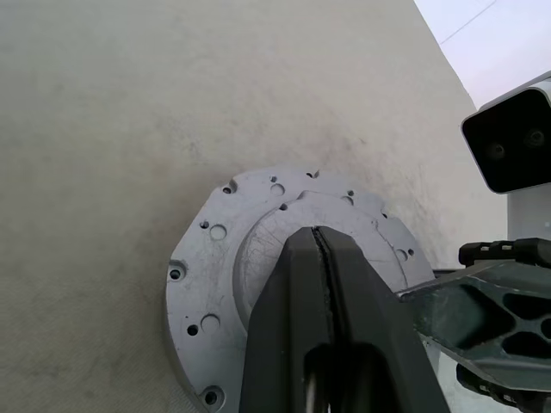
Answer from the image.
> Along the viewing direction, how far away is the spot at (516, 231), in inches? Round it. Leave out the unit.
6
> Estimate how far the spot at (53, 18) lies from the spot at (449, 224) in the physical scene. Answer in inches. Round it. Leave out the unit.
12
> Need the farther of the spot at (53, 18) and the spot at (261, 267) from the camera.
spot at (53, 18)
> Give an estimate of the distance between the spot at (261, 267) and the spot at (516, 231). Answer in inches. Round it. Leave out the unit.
5
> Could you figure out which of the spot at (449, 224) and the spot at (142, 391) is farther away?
spot at (449, 224)
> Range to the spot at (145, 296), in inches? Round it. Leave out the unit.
4
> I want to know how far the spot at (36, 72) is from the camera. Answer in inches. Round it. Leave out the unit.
5
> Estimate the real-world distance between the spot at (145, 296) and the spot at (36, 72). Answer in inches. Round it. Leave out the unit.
4
